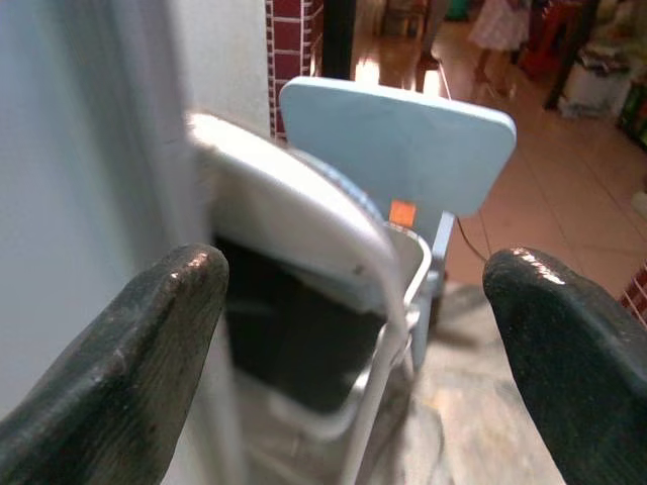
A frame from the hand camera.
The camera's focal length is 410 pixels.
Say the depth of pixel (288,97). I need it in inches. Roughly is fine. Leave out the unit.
27
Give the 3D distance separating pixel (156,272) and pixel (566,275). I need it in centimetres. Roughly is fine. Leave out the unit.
8
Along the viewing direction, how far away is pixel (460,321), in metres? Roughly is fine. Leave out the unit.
1.12
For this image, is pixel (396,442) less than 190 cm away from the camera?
Yes.
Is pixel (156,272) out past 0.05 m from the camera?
Yes.
